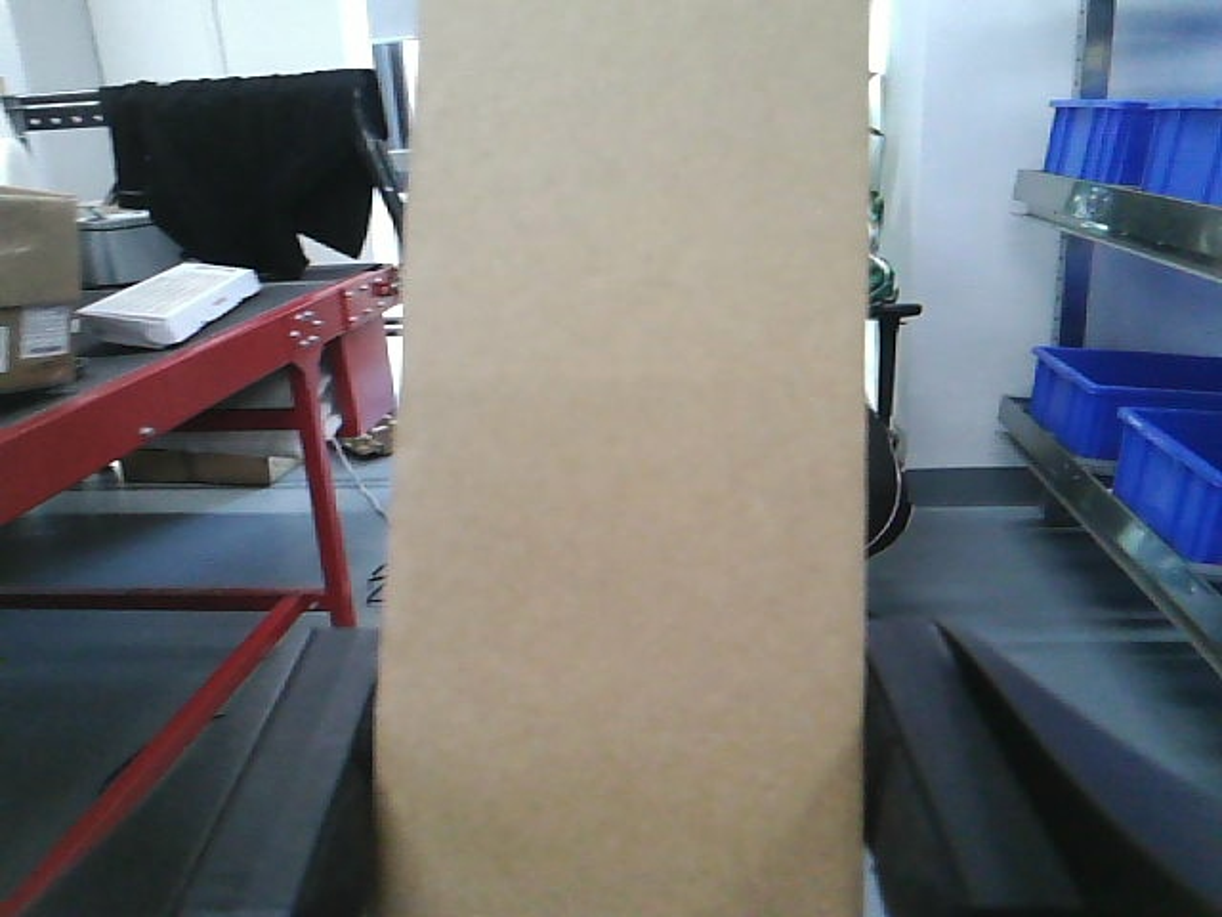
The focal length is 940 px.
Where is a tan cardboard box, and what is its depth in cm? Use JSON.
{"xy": [631, 480], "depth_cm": 8.8}
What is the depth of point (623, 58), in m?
0.09
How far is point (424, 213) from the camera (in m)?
0.09
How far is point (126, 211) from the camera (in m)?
2.13
